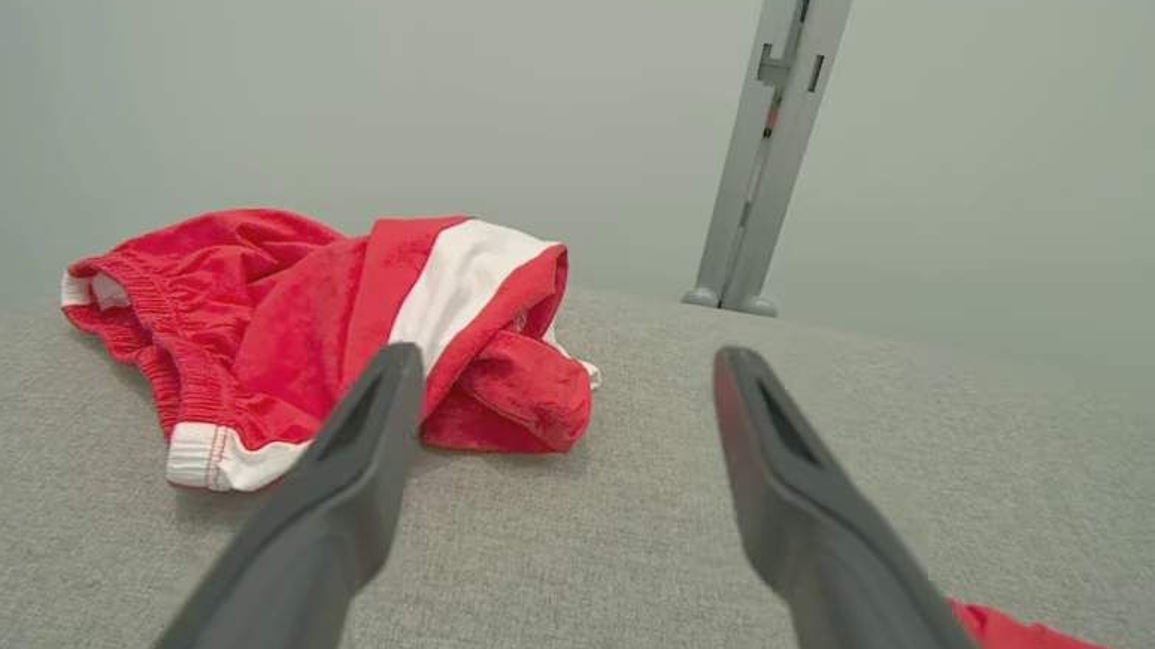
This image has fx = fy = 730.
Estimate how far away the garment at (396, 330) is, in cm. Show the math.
Real size ≈ 19.1 cm
Opposite edges: (131, 363), (556, 311)
Size in pixels = √((556 - 131)² + (363 - 311)²) = 428 px
Distance = focal length × real size / size in pixels = 730 × 19.1 / 428 = 32.6 cm
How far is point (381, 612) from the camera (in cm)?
24.1
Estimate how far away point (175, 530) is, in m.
0.261
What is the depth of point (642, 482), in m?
0.307
